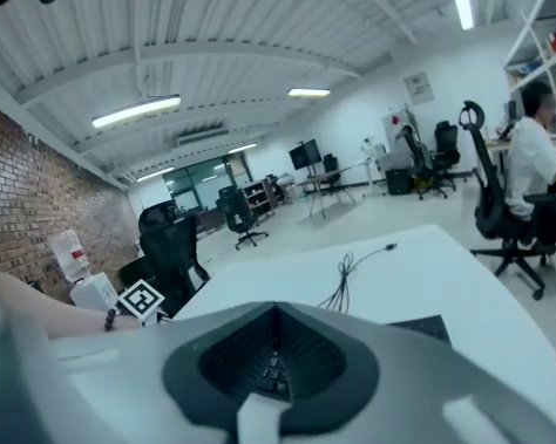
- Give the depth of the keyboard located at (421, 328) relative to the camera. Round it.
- Around 19 centimeters
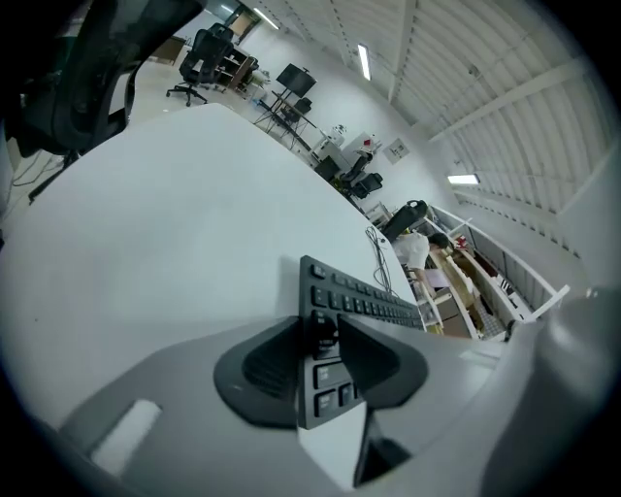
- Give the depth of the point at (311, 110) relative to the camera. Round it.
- Around 326 centimeters
